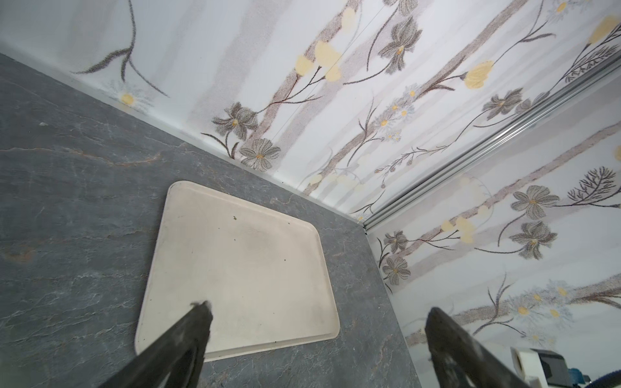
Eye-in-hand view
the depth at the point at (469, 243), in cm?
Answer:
Depth: 72.5 centimeters.
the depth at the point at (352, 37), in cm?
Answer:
Depth: 45.3 centimeters.
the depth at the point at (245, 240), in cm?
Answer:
Depth: 43.9 centimeters.
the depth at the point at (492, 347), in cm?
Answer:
Depth: 61.2 centimeters.
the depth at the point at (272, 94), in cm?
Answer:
Depth: 49.7 centimeters.
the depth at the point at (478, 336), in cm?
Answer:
Depth: 63.9 centimeters.
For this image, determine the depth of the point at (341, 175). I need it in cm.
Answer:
It's 74.9 centimeters away.
